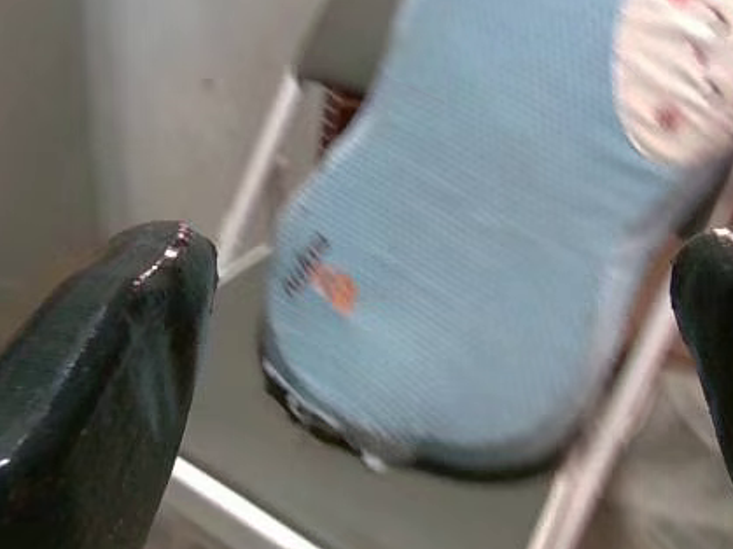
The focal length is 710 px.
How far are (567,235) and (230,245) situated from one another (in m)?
0.35

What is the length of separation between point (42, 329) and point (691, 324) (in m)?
0.08

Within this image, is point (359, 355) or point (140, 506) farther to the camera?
point (359, 355)

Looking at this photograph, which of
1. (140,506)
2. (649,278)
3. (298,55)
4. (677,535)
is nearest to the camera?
(140,506)

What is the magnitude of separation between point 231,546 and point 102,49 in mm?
617

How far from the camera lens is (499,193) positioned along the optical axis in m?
0.54

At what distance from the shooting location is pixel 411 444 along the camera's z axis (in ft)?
1.74

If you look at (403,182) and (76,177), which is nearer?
(403,182)

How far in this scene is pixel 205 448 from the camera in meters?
0.55

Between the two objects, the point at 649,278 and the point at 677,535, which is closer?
the point at 649,278

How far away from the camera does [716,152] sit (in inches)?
19.21

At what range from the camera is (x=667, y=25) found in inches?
19.24

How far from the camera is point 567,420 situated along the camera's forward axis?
1.690 feet

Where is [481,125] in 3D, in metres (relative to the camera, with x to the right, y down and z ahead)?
(0.090, -0.117, 0.542)

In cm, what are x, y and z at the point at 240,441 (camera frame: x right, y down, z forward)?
(-9.6, 12.6, 55.5)

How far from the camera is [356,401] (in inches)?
21.33

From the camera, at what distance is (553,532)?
1.727 ft

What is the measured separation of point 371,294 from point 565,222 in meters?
0.16

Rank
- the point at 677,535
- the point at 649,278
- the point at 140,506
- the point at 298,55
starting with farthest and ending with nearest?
the point at 677,535
the point at 298,55
the point at 649,278
the point at 140,506

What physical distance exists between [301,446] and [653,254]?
302mm

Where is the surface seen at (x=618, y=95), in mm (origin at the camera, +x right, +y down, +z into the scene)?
(184, -131, 504)

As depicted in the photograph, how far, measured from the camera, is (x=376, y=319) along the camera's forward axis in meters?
0.55

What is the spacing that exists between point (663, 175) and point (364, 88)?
290mm
